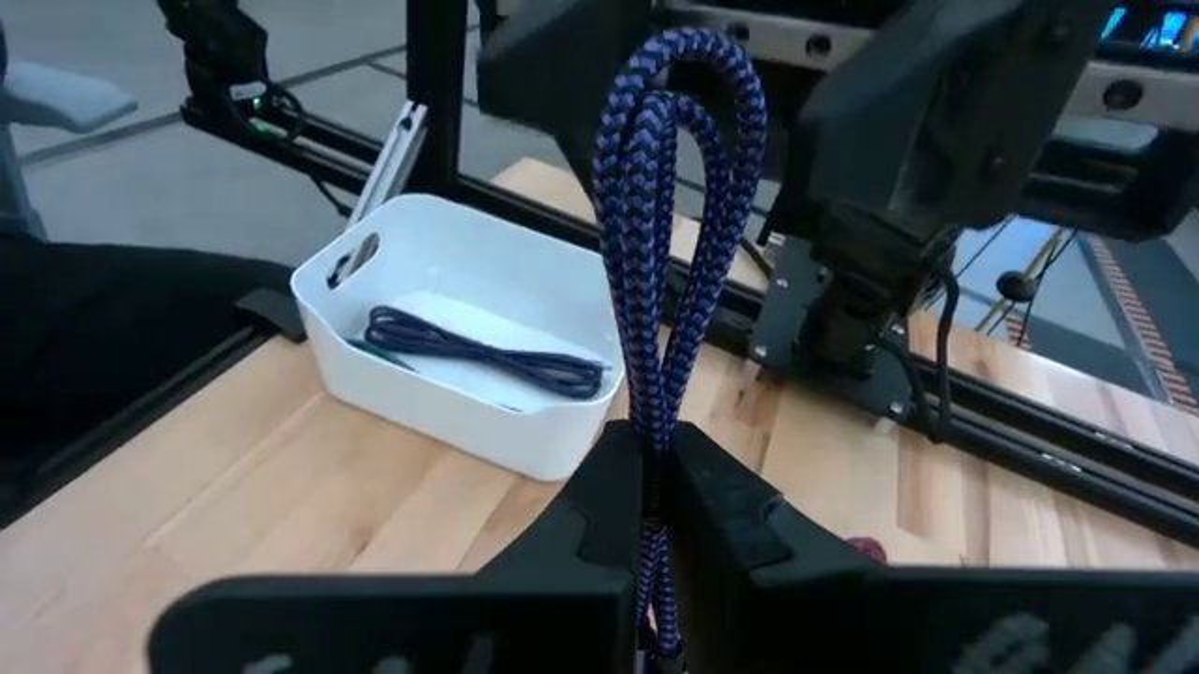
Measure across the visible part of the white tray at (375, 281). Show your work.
True size ≈ 15.5 cm
Edge pixels: (416, 430), (500, 220)
Size in pixels = √((500 − 416)² + (430 − 220)²) = 226 px
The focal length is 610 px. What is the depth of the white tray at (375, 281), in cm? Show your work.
Distance = focal length × true size / size in pixels = 610 × 15.5 / 226 = 41.8 cm
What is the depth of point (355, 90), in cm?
260.3
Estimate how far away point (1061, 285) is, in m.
2.517
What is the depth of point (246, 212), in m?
1.824
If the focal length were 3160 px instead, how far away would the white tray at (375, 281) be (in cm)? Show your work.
Distance = focal length × true size / size in pixels = 3160 × 15.5 / 226 = 216.7 cm
